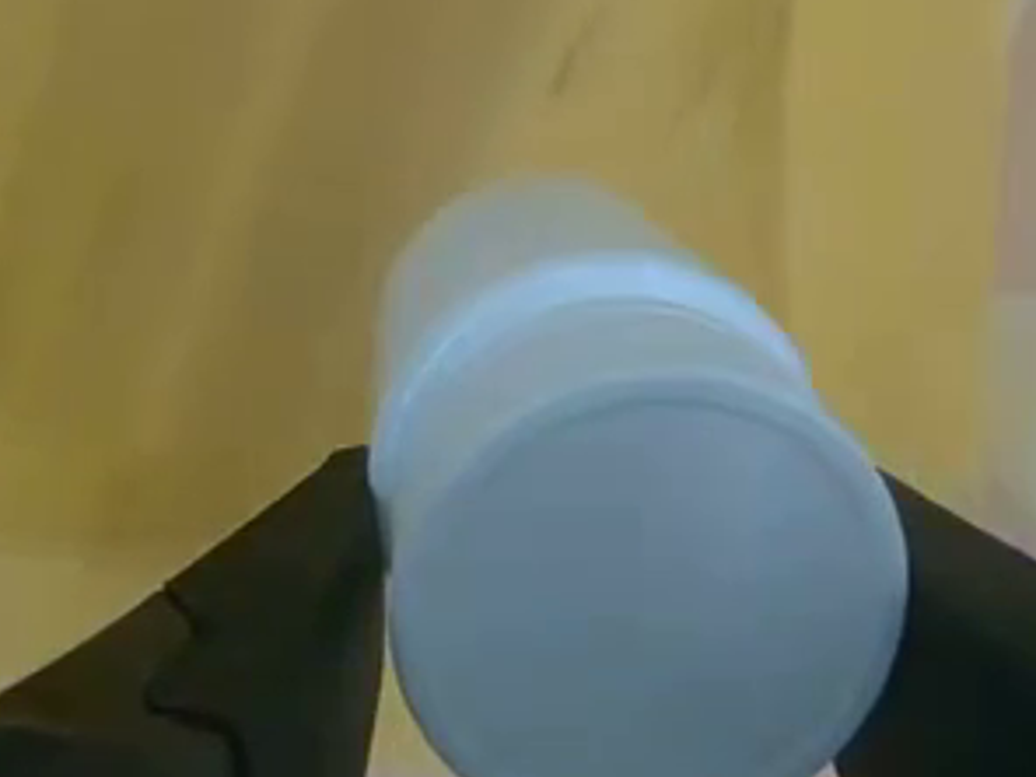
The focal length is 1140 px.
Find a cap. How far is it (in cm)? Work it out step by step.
Pixel: (642, 540)
Edge pixels: (390, 605), (901, 605)
Size in pixels = 901 - 390 = 511 px
Real size ~ 3.6 cm
Distance from the camera = focal length * real size / size in pixels = 1140 * 3.6 / 511 = 8.0 cm
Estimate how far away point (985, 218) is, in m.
0.231
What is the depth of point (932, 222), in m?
0.230
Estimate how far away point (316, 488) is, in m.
0.095
